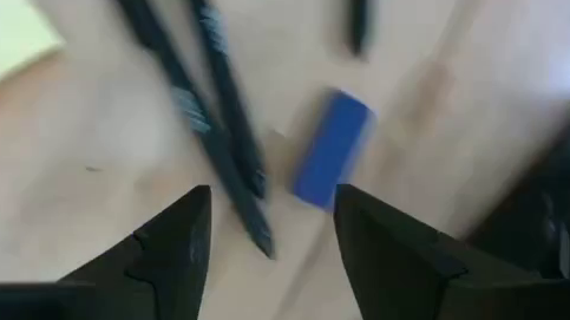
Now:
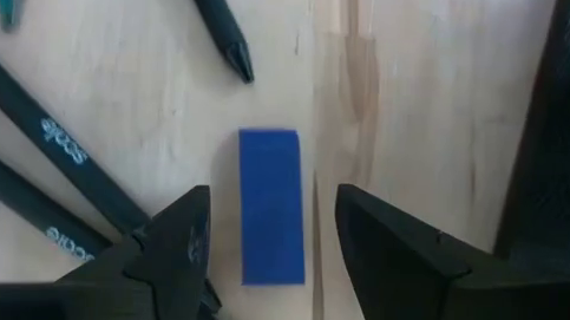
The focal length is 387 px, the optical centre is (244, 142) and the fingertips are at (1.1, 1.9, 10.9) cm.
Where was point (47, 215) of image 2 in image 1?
[181, 81]
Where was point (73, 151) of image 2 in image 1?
[216, 40]
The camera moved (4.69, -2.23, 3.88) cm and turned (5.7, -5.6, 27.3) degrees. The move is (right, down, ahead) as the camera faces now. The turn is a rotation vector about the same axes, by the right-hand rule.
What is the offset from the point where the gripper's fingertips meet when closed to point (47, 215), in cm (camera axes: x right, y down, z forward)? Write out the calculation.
Same point in image 1: (181, 81)
Lens distortion: small
Without the rotation = (181, 81) rotated by (-5.7, 5.6, -27.3) degrees = (207, 145)
Shift in x = 207 − 47 = 160 px
Pixels from centre = 207 − 244 = -37 px
Depth = (focal length × move right − pixels from centre × move ahead) / shift = (387 × 4.69 − (-37) × 3.88) / 160 = (1815.03 − (-143.56)) / 160 = 1958.59 / 160 = 12.2 cm
Right of the camera = (x − centre x) × depth / focal length = (47 − 244) × 12.2 / 387 = -6.2 cm
Down from the camera = (y − centre y) × depth / focal length = (215 − 142) × 12.2 / 387 = 2.3 cm
Offset = (right, down, depth) − fingertips = (-6.2, 2.3, 12.2) − (1.1, 1.9, 10.9) = (-7.3, 0.4, 1.3) cm
Between the fingers? no
